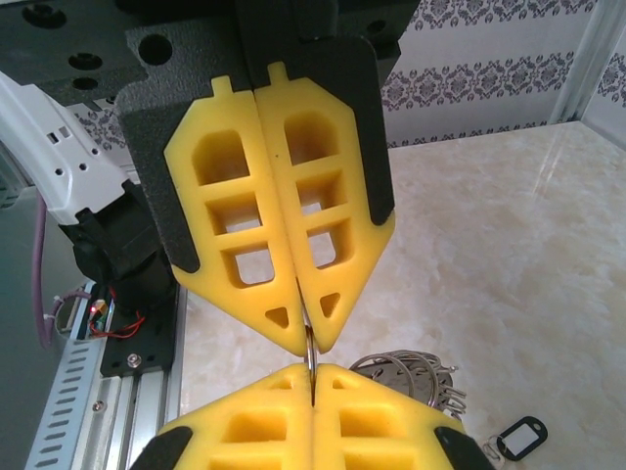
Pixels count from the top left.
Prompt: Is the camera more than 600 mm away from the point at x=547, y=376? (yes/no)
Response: no

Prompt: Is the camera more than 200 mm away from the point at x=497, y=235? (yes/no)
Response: yes

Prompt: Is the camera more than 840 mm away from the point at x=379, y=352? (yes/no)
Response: no

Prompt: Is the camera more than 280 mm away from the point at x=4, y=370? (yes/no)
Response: yes

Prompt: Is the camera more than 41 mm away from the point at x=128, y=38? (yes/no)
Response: yes

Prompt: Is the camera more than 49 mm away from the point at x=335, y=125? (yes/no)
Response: yes

